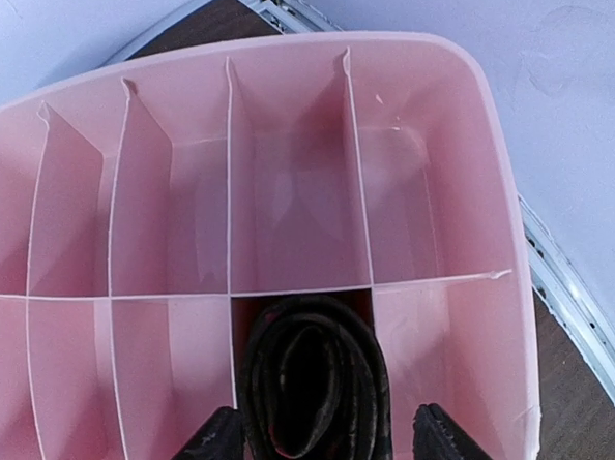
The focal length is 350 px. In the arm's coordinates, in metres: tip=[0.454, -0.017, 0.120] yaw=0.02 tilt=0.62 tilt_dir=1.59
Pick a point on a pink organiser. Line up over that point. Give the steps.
Pink organiser: pixel (442, 196)
Where the gripper would land: (327, 399)
Offset right in the picture ≈ 0.073 m
Offset up in the picture ≈ 0.101 m
Picture right, in the arm's axes = (cos(yaw), sin(yaw)) = (cos(0.02), sin(0.02)) = (1.000, 0.020)
Picture up, in the arm's axes = (-sin(yaw), cos(yaw)) = (-0.020, 1.000)
Move = offset right · picture right + offset up · picture up = 0.073 · (1.000, 0.020) + 0.101 · (-0.020, 1.000) = (0.071, 0.102) m
Goal = tip + move = (0.454, -0.017) + (0.071, 0.102) = (0.525, 0.085) m
Distance to move = √(0.071² + 0.102²) = 0.124 m
Already lined up (within 0.02 m)? 0.124 ≥ 0.02, so no
